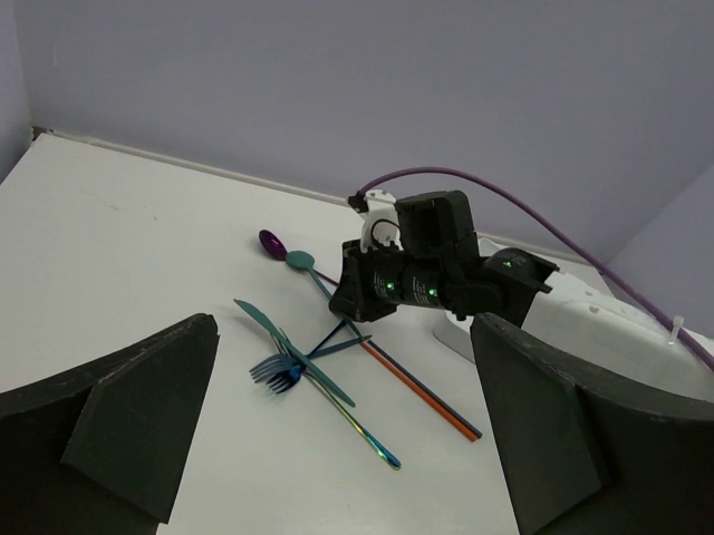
Are the camera and point [599, 369] separated by more than 20 cm? Return a boolean.
false
Point [577, 449] — depth, in centimetres? Roughly is fine.
8
i need the depth for point [280, 240]
Measure in centimetres. Roughly is fine.
67
Under 18 cm from the camera, point [614, 339]? Return a boolean.
false
